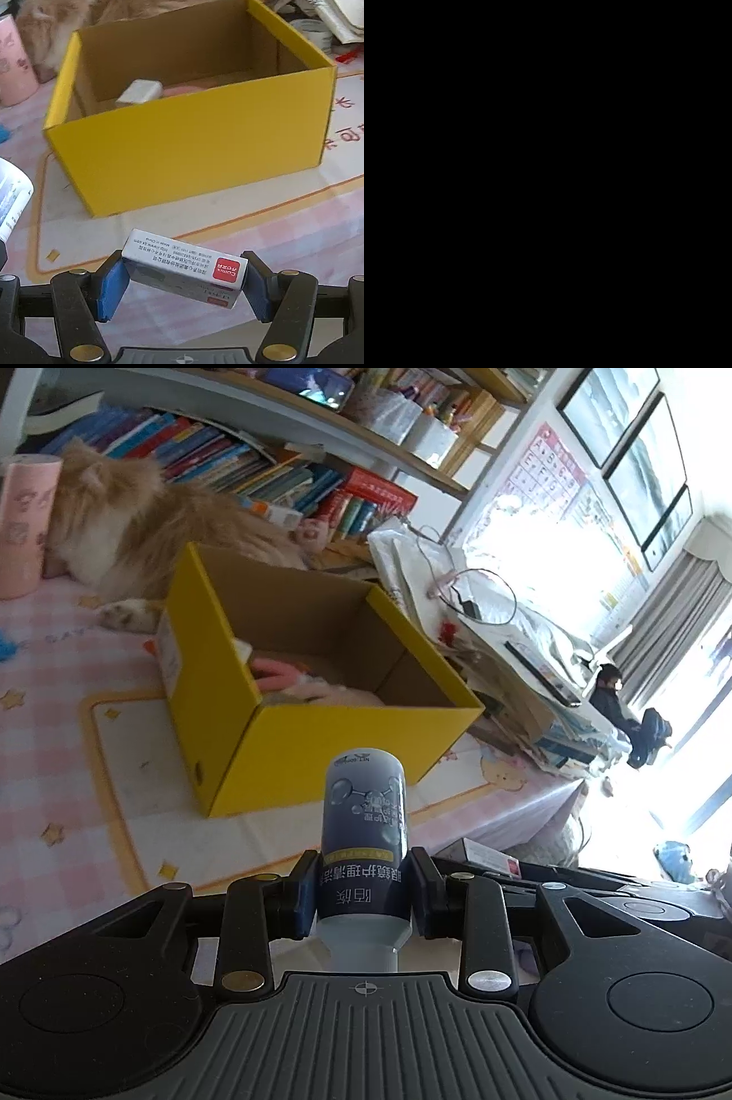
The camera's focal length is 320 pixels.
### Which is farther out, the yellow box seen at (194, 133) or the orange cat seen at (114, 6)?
the orange cat

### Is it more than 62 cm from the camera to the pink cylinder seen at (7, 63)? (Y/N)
N

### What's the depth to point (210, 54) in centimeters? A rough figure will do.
approximately 42 cm

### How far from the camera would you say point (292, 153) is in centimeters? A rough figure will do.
approximately 29 cm

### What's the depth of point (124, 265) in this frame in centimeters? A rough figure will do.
approximately 12 cm

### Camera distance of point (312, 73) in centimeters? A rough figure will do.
approximately 23 cm

